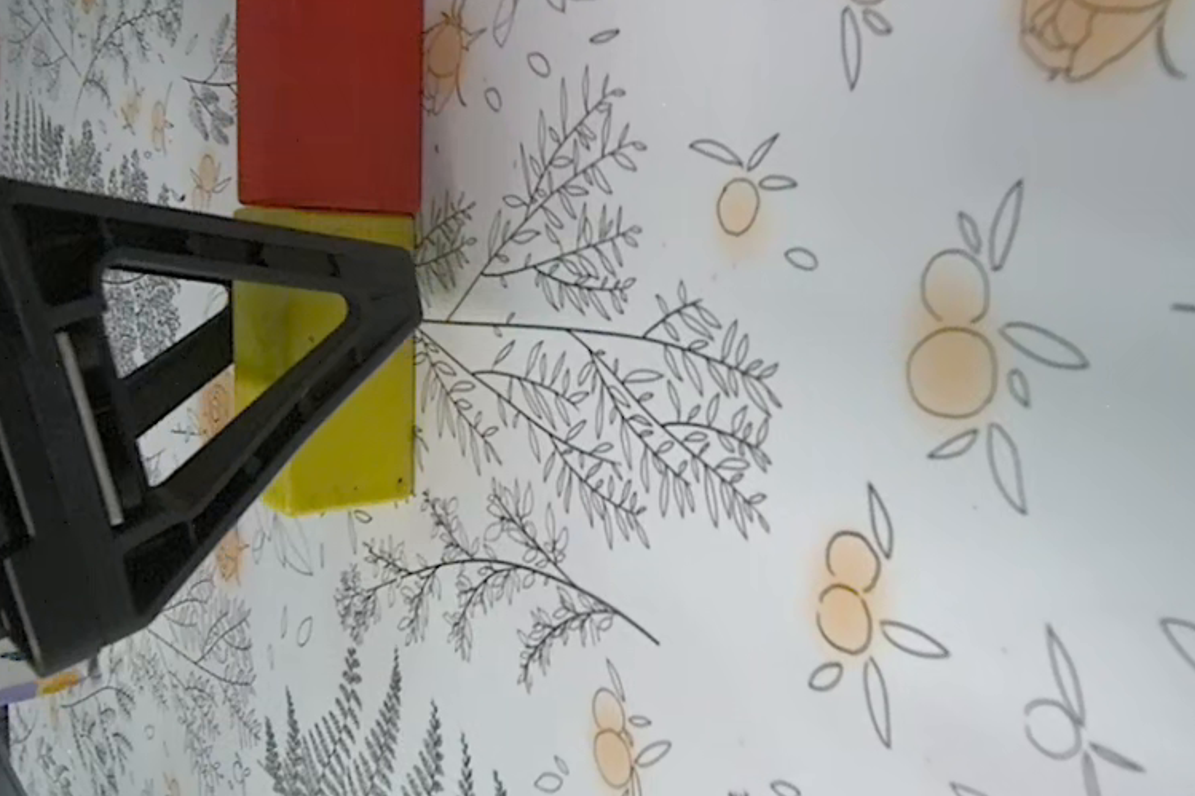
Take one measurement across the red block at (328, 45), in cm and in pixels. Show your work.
Actual size: about 3.7 cm
Edge pixels: (238, 44), (420, 47)
Size in the image = sqrt((420 - 238)^2 + (47 - 44)^2) = 182 px
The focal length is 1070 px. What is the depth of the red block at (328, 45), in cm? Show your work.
Distance from the camera = focal length * actual size / size in the image = 1070 * 3.7 / 182 = 21.8 cm
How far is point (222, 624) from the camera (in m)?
0.335
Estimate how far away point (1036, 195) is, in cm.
12.6
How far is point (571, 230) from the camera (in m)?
0.192
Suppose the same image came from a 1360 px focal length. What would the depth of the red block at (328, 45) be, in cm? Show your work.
Distance from the camera = focal length * actual size / size in the image = 1360 * 3.7 / 182 = 27.6 cm
